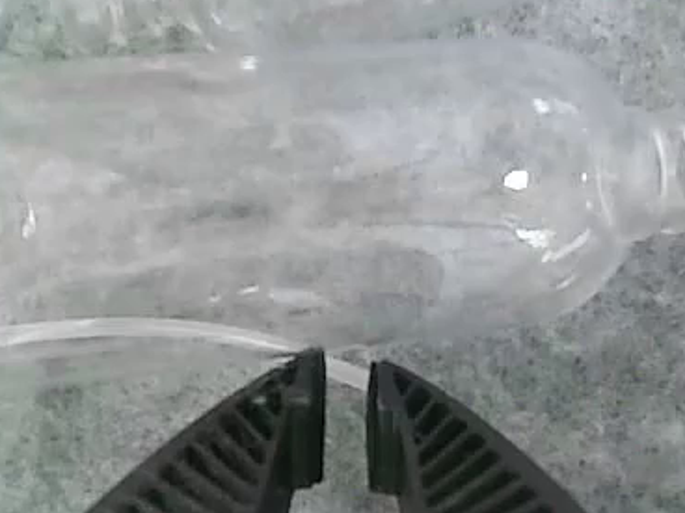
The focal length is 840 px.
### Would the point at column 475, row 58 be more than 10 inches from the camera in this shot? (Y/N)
N

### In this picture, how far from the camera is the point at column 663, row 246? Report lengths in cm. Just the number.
14.5

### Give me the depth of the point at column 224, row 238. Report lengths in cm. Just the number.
14.4

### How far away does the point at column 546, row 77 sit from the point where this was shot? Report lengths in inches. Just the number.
5.8

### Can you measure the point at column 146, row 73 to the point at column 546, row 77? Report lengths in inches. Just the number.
2.8

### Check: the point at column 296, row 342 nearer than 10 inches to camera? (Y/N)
Y

